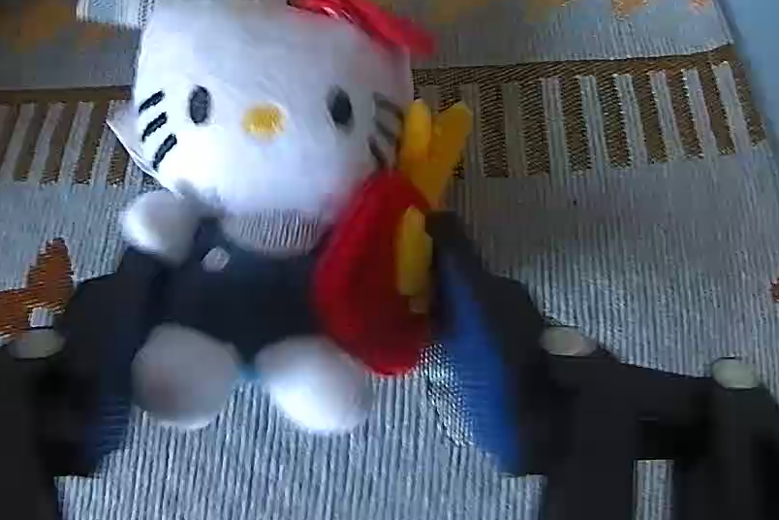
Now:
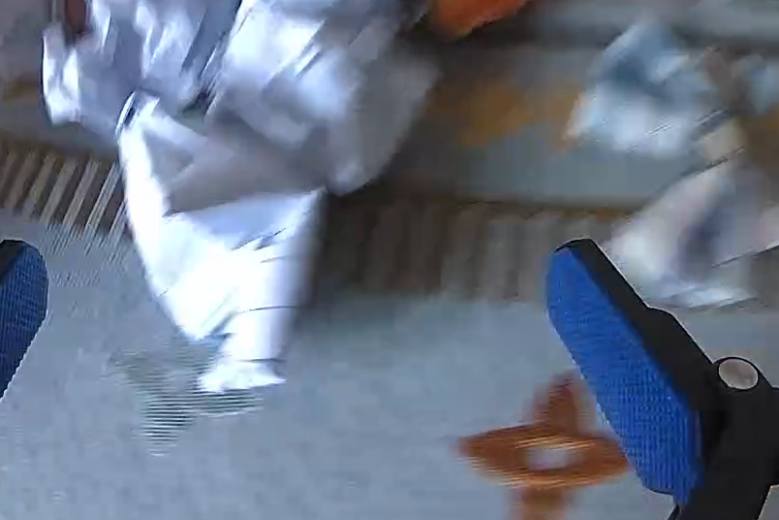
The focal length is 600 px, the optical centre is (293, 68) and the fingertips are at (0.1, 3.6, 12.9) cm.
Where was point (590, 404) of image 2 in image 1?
[71, 264]
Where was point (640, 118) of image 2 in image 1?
[136, 1]
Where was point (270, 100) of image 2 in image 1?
out of view
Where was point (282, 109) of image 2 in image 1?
out of view
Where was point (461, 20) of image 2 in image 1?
out of view
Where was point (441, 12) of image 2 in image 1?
out of view
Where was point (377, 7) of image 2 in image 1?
out of view
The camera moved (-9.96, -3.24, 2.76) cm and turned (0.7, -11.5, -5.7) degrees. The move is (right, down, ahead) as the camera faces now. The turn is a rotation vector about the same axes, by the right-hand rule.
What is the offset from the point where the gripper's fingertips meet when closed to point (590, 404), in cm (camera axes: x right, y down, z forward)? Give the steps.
In image 1: (71, 264)
Lens distortion: too large to triangulate
Estimated depth ~ 11.3 cm
Right of the camera ~ 7.0 cm
Down from the camera ~ 7.9 cm
Offset = (right, down, depth) - fingertips = (7.0, 7.9, 11.3) - (0.1, 3.6, 12.9) = (6.9, 4.3, -1.6) cm
Between the fingers? no
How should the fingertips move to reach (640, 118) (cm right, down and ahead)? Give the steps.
In image 1: (136, 1)
Lens distortion: too large to triangulate
Estimated depth ~ 14.5 cm
Right of the camera ~ 9.6 cm
Down from the camera ~ 1.4 cm
Offset = (right, down, depth) - fingertips = (9.6, 1.4, 14.5) - (0.1, 3.6, 12.9) = (9.5, -2.2, 1.6) cm
Between the fingers? no
